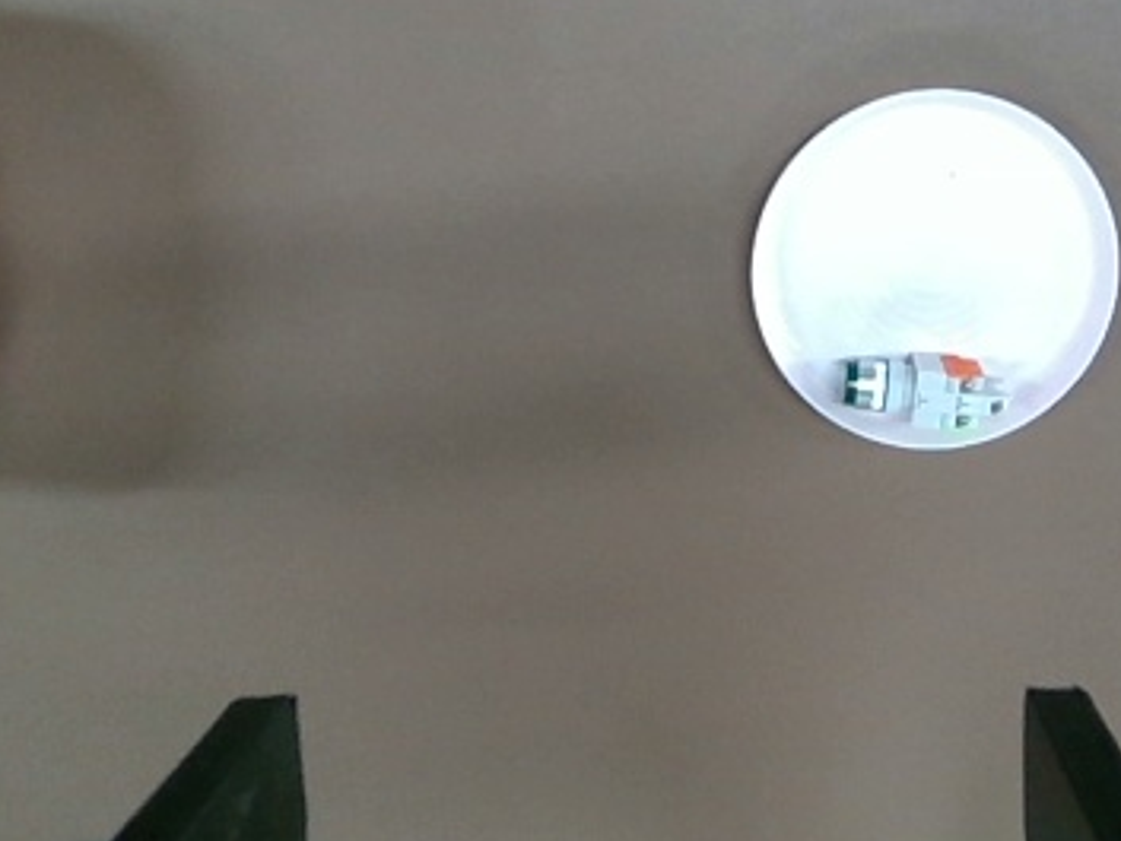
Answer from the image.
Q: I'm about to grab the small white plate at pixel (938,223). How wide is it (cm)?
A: 18.4 cm
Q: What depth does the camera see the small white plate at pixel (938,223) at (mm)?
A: 629 mm
